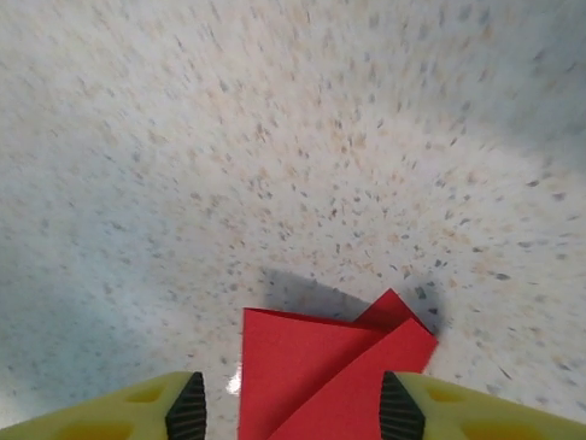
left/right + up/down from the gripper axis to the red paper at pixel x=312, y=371 9 mm right and 62 mm down
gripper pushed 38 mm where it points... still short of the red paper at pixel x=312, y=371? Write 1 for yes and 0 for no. 1
